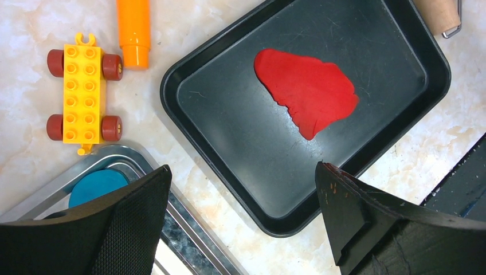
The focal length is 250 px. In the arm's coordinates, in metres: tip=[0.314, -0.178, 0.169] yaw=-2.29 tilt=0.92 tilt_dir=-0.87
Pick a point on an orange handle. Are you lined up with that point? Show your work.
Orange handle: pixel (138, 48)
Where the gripper would land if lowered straight down: (221, 157)
Offset right in the image ≈ -0.090 m
Offset up in the image ≈ 0.113 m
Image right, in the arm's axes = (cos(yaw), sin(yaw)) = (cos(-2.29), sin(-2.29)) = (-0.659, -0.752)
Image up, in the arm's axes = (-sin(yaw), cos(yaw)) = (0.752, -0.659)
Move = offset right · image right + offset up · image up = -0.090 · (-0.659, -0.752) + 0.113 · (0.752, -0.659) = (0.144, -0.007) m
Target = tip + move = (0.314, -0.178) + (0.144, -0.007) = (0.458, -0.185) m
Distance to move = √(0.144² + (-0.007)²) = 0.144 m
Lined up (within 0.02 m)? 0.144 ≥ 0.02, so no
